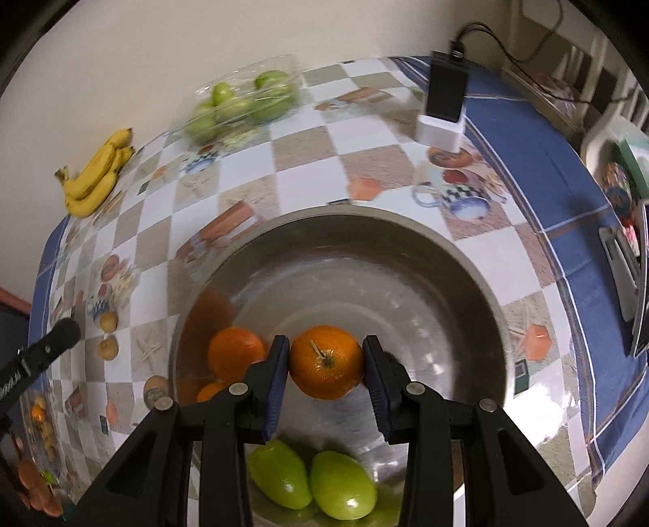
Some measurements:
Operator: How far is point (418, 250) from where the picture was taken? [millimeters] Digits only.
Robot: 158
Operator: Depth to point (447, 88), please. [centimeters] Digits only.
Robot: 15.3
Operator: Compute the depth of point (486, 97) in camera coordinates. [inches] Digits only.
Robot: 9.3
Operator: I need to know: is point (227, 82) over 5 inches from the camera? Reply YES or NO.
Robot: YES.
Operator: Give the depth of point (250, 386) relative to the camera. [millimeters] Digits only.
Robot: 80
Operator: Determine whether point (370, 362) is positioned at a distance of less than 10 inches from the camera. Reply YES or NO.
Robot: YES.
